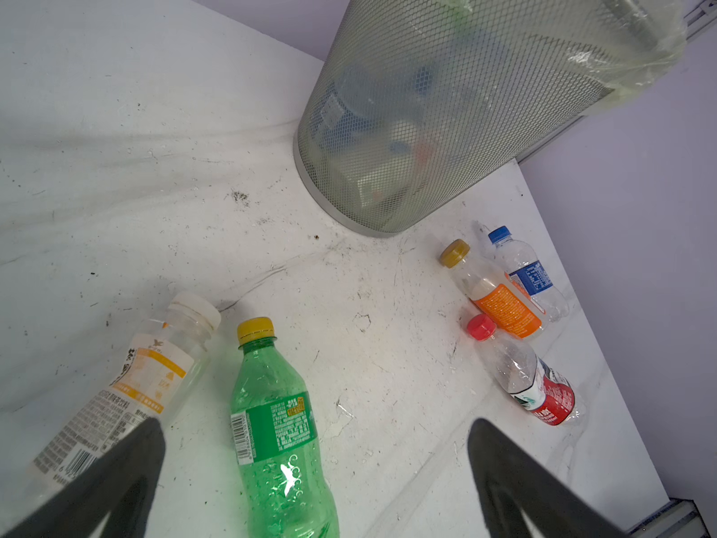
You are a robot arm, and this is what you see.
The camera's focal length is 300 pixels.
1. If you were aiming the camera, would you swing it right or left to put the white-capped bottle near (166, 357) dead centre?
left
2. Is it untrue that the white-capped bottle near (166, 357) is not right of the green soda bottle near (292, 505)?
no
